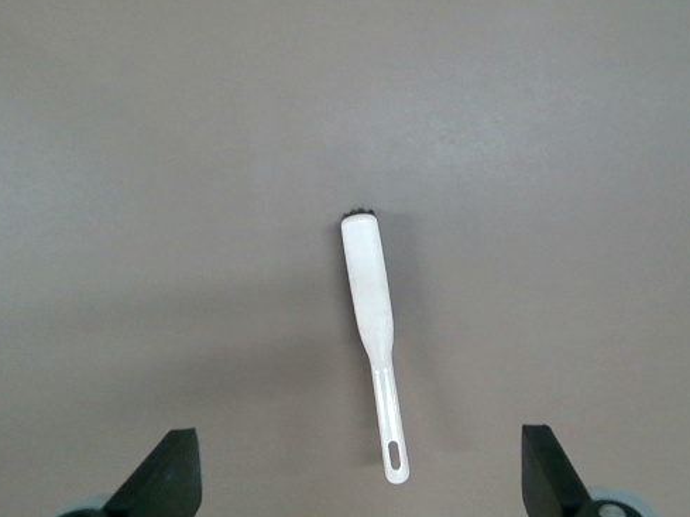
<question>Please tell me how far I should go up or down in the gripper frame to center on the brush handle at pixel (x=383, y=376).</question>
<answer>138 millimeters down</answer>
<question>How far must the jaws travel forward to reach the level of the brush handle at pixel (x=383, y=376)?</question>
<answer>~409 millimeters</answer>
